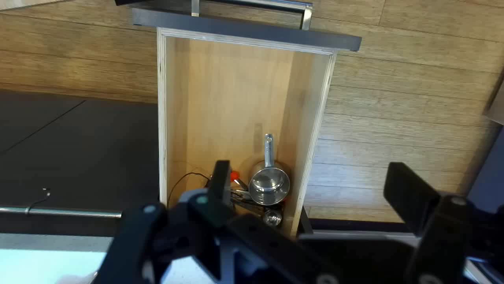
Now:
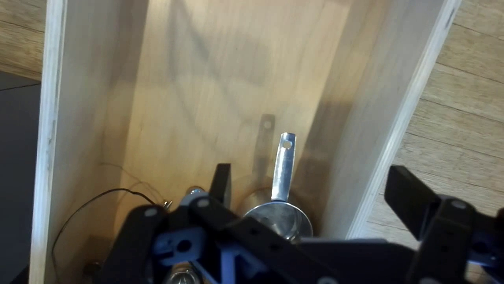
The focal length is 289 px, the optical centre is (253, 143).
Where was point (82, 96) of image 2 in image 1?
[170, 134]
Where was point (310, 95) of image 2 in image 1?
[278, 109]
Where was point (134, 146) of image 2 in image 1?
[191, 150]
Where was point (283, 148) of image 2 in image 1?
[267, 141]
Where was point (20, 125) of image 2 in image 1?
[96, 139]
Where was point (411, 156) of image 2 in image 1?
[386, 108]
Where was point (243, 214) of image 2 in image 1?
[252, 177]
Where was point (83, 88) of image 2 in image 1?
[170, 131]
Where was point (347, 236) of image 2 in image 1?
[302, 179]
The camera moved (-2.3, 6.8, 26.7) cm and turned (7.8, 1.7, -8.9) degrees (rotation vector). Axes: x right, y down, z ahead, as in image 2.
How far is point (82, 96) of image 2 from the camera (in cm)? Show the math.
Match in image 1: (170, 134)
Lens distortion: small
Without the rotation = (170, 134) rotated by (-7.8, -1.7, 8.9) degrees = (160, 160)
Disparity in x = 160 − 82 = 78 px
Pixels from centre = 160 − 253 = -93 px
Depth = (focal length × move right − pixels from centre × move ahead) / disparity = (289 × (-2.3) − (-93) × 26.7) / 78 = (-664.7 − (-2483.1)) / 78 = 1818.4 / 78 = 23.3 cm
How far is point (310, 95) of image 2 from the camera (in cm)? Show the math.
Match in image 1: (278, 109)
Lens distortion: small
Without the rotation = (278, 109) rotated by (-7.8, -1.7, 8.9) degrees = (271, 152)
Disparity in y = 152 − 95 = 57 px
Pixels from centre = 152 − 143 = 9 px
Depth = (focal length × move down − pixels from centre × move ahead) / disparity = (289 × 6.8 − 9 × 26.7) / 57 = (1965.2 − 240.3) / 57 = 1724.9 / 57 = 30.3 cm
